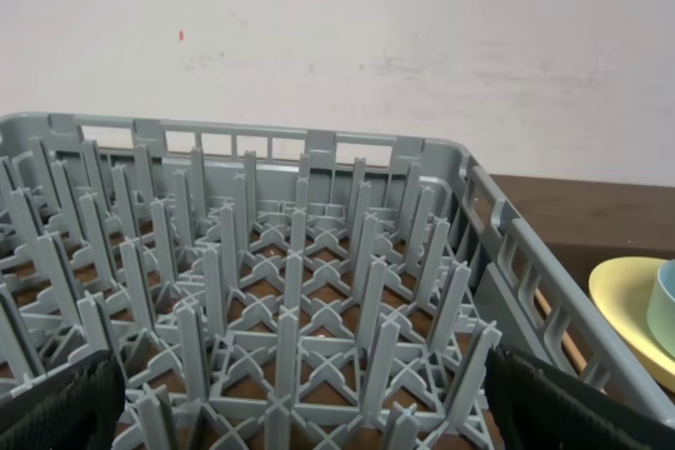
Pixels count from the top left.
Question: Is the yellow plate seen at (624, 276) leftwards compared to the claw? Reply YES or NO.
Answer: NO.

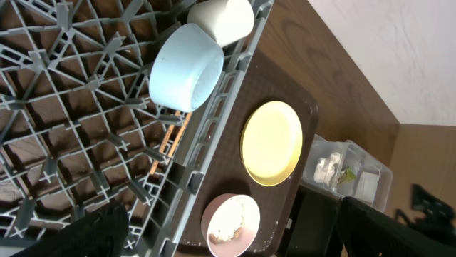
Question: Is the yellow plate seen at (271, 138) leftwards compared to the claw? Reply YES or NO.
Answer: NO.

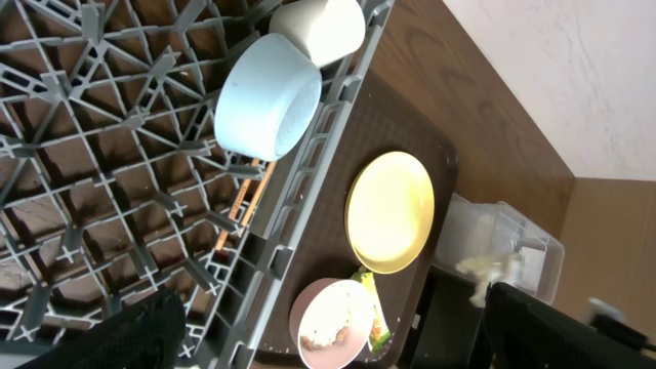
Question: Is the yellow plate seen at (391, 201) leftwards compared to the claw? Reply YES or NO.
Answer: NO.

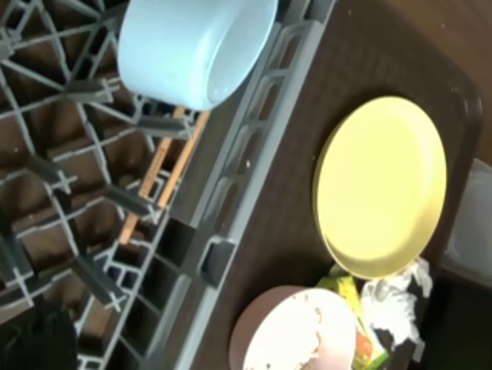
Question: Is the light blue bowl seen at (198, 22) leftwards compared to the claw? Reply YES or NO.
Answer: YES.

